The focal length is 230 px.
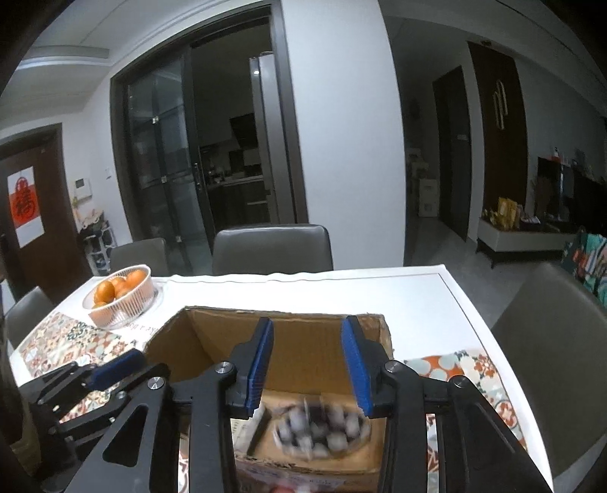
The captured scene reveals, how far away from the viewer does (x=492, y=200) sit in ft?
5.724

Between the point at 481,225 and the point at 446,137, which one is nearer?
the point at 481,225

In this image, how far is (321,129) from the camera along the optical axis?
44.73 inches

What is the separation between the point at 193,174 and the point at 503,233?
2.557 m

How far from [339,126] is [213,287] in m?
1.047

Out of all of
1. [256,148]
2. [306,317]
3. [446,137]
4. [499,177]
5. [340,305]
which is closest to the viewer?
[306,317]

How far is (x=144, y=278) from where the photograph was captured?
539mm

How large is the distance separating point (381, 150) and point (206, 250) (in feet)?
4.708

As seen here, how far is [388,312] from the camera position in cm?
42.5

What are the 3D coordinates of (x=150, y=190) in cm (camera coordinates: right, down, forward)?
(-127.8, -58.2, 153.9)

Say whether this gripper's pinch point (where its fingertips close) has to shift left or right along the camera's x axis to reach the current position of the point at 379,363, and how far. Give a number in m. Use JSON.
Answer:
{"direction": "right", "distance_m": 0.027}

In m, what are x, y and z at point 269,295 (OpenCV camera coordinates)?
(-0.086, 0.079, 0.528)

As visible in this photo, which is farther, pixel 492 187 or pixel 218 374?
pixel 492 187

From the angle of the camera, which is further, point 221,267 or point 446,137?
point 446,137

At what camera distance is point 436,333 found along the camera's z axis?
351 millimetres

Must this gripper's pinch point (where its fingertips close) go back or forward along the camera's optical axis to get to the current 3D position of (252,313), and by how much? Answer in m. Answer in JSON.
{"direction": "forward", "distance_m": 0.105}

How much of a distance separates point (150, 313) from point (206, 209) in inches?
47.08

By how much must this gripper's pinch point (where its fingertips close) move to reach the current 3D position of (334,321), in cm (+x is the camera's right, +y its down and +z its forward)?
(2.5, 2.1, 8.6)

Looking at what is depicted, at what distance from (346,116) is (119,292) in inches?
50.61

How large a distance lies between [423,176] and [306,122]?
2.648 metres

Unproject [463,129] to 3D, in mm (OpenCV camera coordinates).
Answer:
(1772, -1489, 1886)

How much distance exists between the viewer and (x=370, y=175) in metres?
1.213

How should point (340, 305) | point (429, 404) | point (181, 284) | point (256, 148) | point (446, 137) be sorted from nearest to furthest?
point (429, 404), point (340, 305), point (181, 284), point (446, 137), point (256, 148)

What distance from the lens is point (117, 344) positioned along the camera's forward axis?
1.276ft

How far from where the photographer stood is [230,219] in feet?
11.357

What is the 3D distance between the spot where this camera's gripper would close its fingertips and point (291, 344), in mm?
122

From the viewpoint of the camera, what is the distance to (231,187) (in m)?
3.271
